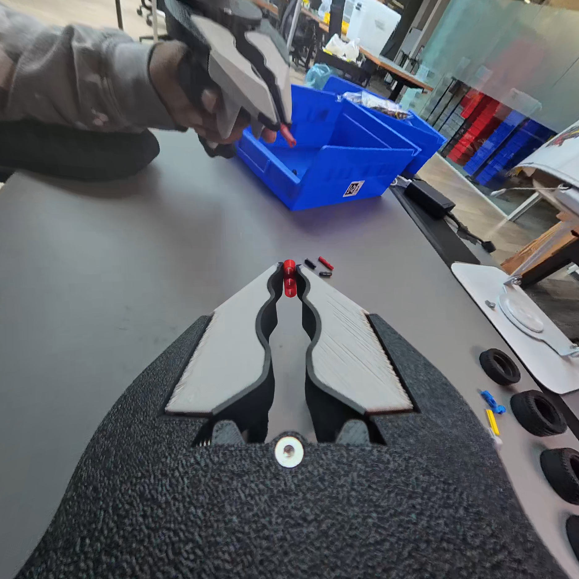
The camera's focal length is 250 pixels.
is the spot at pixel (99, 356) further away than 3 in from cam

Yes.

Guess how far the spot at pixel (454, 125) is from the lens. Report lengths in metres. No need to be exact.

4.34 m from the camera.

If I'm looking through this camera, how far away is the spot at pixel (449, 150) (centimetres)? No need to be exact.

Approximately 448 cm.

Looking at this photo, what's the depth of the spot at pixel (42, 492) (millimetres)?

It's about 128 mm away.

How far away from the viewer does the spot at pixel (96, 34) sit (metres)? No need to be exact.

It's 0.24 m away.

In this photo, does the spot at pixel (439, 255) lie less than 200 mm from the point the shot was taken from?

No.

